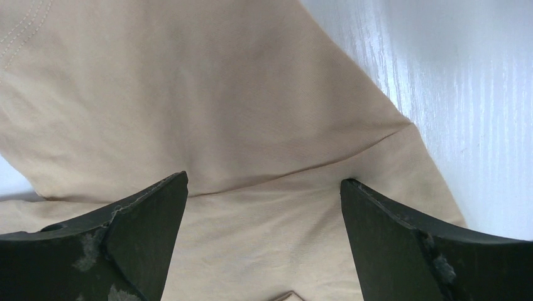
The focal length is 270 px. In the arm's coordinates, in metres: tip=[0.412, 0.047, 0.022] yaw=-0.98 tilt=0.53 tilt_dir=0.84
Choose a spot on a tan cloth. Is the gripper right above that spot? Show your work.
Tan cloth: at (207, 113)
Where the gripper would land: (264, 175)
Offset right in the picture ~ -0.031 m
Offset up in the picture ~ 0.036 m
Picture right, in the arm's axes = (cos(yaw), sin(yaw)) = (cos(-0.98), sin(-0.98)) = (0.557, -0.830)
Picture up, in the arm's axes = (-sin(yaw), cos(yaw)) = (0.830, 0.557)
Move = offset right * picture right + offset up * picture up = -0.031 * (0.557, -0.830) + 0.036 * (0.830, 0.557) = (0.013, 0.046) m
Goal = tip + move = (0.412, 0.047) + (0.013, 0.046) = (0.425, 0.093) m
Distance to move = sqrt(0.013**2 + 0.046**2) = 0.048 m
Lined up (within 0.02 m)? 0.048 >= 0.02, so no
